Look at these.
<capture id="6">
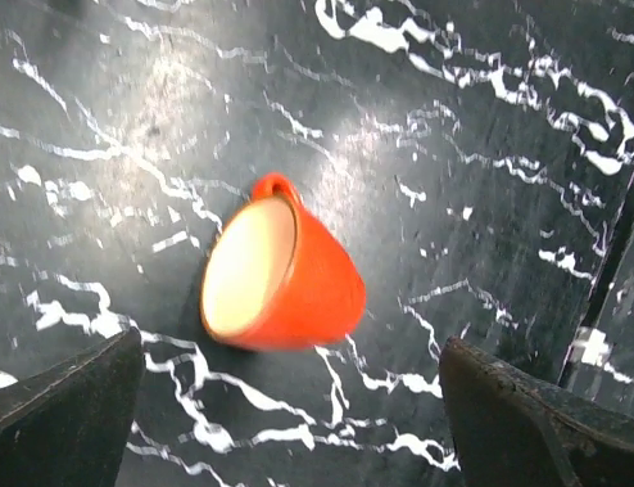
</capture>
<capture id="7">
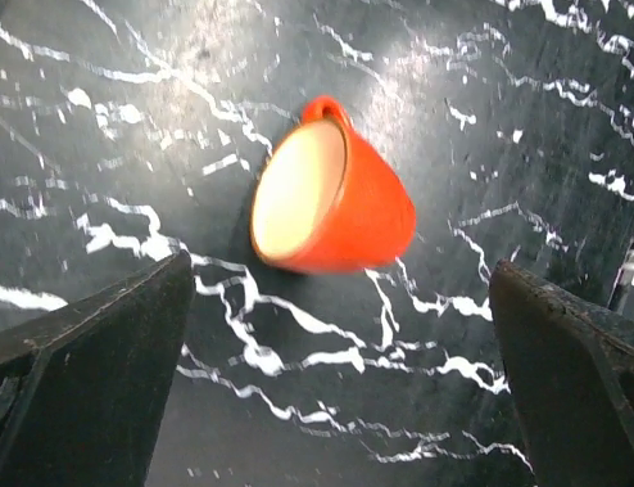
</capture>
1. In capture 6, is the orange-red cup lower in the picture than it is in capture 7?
yes
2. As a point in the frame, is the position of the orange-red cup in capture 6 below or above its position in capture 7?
below
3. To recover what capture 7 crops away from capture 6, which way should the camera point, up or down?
up
